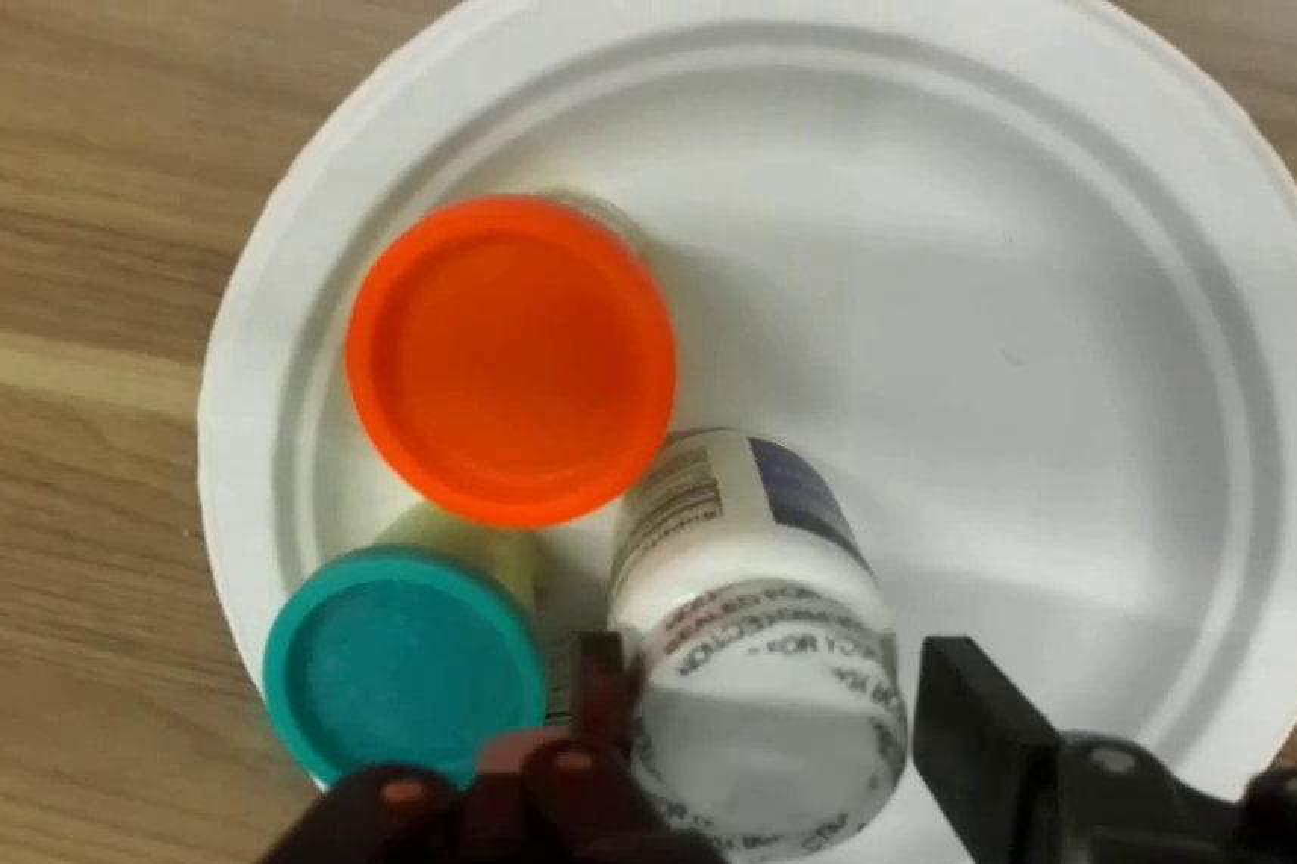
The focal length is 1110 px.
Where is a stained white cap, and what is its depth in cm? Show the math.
Position in the image: (768, 754)
Edges: (769, 580), (769, 860)
Apparent span = 860 - 580 = 280 px
True span ≈ 4.1 cm
Depth = focal length * true span / apparent span = 1110 * 4.1 / 280 = 16.3 cm
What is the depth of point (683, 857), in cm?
10.0
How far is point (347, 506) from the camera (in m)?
0.232
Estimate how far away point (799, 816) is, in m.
0.157
